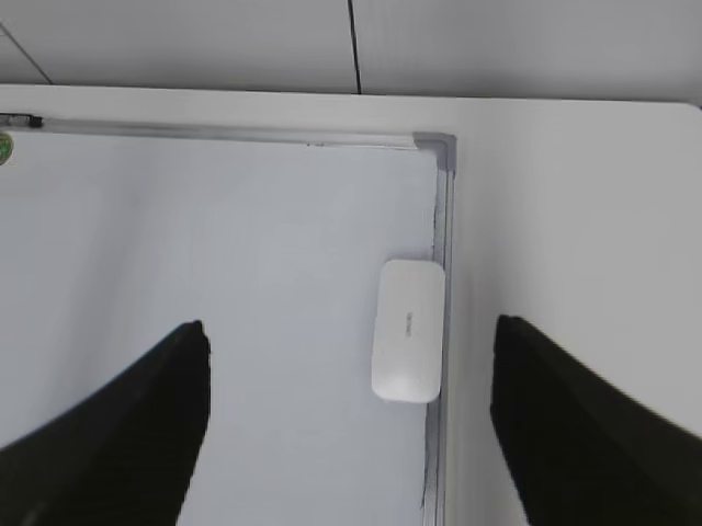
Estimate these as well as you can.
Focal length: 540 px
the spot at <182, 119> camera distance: 63cm.
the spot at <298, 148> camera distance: 60cm.
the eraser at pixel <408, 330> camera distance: 51cm.
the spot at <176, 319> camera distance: 53cm.
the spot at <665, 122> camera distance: 57cm.
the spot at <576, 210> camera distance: 54cm.
